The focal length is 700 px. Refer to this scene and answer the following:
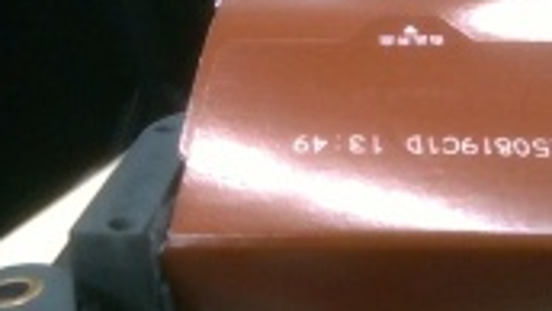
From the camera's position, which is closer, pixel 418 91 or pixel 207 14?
pixel 418 91

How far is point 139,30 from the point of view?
160.9cm

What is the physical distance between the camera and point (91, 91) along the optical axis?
1.645 meters

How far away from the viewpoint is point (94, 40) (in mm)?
1620

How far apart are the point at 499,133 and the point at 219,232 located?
0.034 metres

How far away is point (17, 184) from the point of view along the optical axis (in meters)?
1.550

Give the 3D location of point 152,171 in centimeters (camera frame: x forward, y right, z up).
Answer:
(8.3, -1.4, -0.2)

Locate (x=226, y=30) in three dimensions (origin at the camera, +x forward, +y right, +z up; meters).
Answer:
(0.096, -0.007, 0.017)

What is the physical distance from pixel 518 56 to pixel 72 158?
5.348ft

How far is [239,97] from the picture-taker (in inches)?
3.40

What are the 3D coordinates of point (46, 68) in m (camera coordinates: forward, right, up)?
(1.544, -0.491, 0.189)

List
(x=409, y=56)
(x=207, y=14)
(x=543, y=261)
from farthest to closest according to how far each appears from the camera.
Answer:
1. (x=207, y=14)
2. (x=409, y=56)
3. (x=543, y=261)

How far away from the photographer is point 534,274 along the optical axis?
70mm

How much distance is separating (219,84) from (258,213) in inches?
0.85

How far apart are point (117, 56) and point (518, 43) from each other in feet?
5.390

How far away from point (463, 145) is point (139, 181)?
37 millimetres

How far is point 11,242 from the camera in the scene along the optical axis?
0.648 metres

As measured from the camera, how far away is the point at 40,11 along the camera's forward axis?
1502mm

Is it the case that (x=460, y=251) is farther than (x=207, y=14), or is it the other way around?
(x=207, y=14)

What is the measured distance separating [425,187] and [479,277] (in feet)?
0.035

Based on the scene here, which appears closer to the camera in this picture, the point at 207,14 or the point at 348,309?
the point at 348,309

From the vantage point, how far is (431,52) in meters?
0.090

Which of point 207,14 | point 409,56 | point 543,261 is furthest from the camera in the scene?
point 207,14
